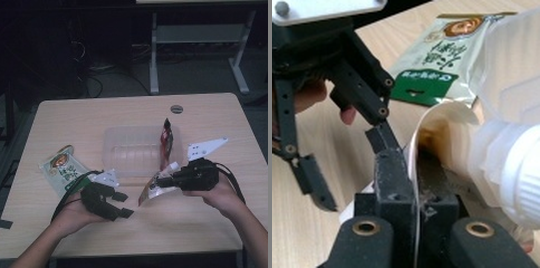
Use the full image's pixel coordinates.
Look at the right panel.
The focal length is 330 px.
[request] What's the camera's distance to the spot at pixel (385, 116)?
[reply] Around 22.5 cm
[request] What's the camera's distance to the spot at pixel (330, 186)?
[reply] Around 29.3 cm
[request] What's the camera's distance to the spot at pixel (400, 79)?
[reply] Around 38.8 cm
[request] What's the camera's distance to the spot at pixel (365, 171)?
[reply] Around 30.0 cm
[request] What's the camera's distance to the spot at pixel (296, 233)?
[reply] Around 26.2 cm
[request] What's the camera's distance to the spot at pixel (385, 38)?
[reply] Around 48.1 cm
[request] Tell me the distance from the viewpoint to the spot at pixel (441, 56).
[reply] Around 39.9 cm
